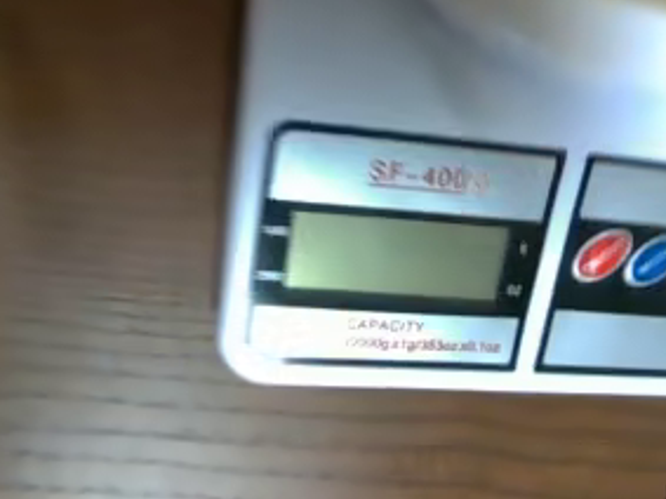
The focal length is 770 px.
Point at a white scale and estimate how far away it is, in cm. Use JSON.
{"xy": [542, 165], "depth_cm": 17.3}
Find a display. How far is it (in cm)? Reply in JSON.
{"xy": [391, 255], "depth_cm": 17.4}
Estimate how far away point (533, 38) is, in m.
0.156
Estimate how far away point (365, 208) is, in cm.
16.8
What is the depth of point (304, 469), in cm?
20.2
